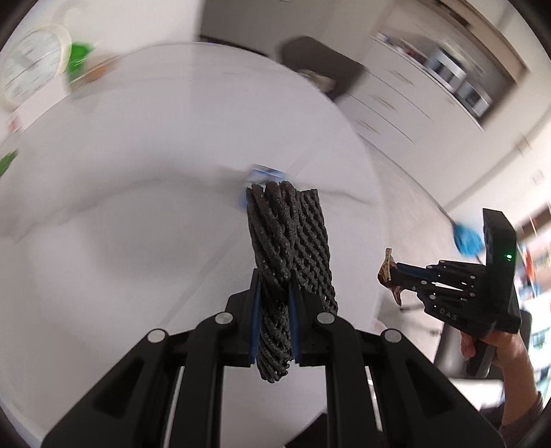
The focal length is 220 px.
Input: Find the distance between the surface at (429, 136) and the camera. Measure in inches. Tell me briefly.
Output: From the lens, the surface at (429, 136) is about 56.1in away.
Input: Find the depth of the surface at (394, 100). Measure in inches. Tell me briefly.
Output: The surface at (394, 100) has a depth from the camera of 55.5in.
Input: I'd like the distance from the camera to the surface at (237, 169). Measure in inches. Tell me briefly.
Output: Along the camera's viewing axis, the surface at (237, 169) is 13.5in out.
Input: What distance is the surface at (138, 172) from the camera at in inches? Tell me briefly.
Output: From the lens, the surface at (138, 172) is about 11.4in away.
